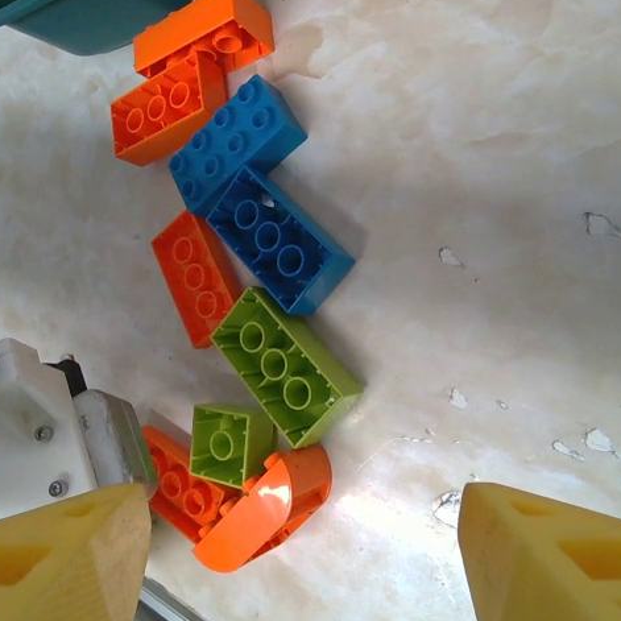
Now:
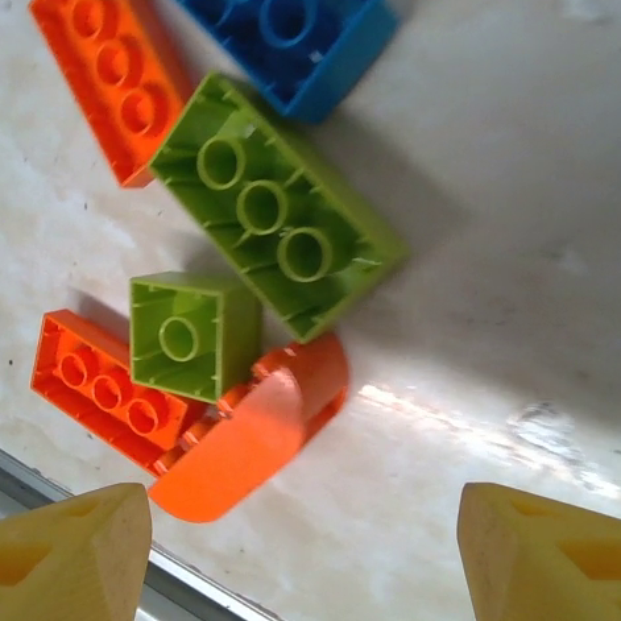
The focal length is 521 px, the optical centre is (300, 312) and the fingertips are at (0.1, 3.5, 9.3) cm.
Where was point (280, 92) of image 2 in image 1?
[286, 300]
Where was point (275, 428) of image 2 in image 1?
[275, 502]
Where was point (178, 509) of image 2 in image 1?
[210, 563]
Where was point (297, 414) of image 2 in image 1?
[288, 492]
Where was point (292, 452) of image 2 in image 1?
[286, 521]
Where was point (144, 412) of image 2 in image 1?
[195, 499]
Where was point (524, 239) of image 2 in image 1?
[430, 386]
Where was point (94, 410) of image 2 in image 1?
[162, 498]
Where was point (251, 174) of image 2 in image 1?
[268, 344]
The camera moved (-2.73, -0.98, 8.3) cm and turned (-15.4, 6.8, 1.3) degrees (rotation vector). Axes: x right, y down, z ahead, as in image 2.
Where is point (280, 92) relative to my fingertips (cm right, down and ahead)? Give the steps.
Match in image 1: (286, 300)
Lens distortion: small
With the camera's turn undone = (286, 300) rotated by (15.4, -6.8, -1.3) degrees = (219, 156)
Shift in y = 156 − 92 = 64 px
Pixels from centre = 156 − 312 = -156 px
Depth = (focal length × move down − pixels from centre × move ahead) / shift = (521 × (-0.98) − (-156) × 8.3) / 64 = (-510.58 − (-1294.8)) / 64 = 784.22 / 64 = 12.3 cm
Right of the camera = (x − centre x) × depth / focal length = (280 − 300) × 12.3 / 521 = -0.5 cm
Down from the camera = (y − centre y) × depth / focal length = (92 − 312) × 12.3 / 521 = -5.2 cm
Offset = (right, down, depth) − fingertips = (-0.5, -5.2, 12.3) − (0.1, 3.5, 9.3) = (-0.6, -8.7, 3.0) cm
Between the fingers? no
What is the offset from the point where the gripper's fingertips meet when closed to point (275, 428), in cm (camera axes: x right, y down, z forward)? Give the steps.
Match in image 1: (275, 502)
Lens distortion: small
With the camera's turn undone = (275, 502) rotated by (15.4, -6.8, -1.3) degrees = (218, 357)
Shift in y = 357 − 428 = -71 px
Pixels from centre = 357 − 312 = 45 px
Depth = (focal length × move down − pixels from centre × move ahead) / shift = (521 × (-0.98) − 45 × 8.3) / (-71) = (-510.58 − 373.5) / (-71) = -884.08 / (-71) = 12.5 cm
Right of the camera = (x − centre x) × depth / focal length = (275 − 300) × 12.5 / 521 = -0.6 cm
Down from the camera = (y − centre y) × depth / focal length = (428 − 312) × 12.5 / 521 = 2.8 cm
Offset = (right, down, depth) − fingertips = (-0.6, 2.8, 12.5) − (0.1, 3.5, 9.3) = (-0.7, -0.7, 3.2) cm
Between the fingers? no
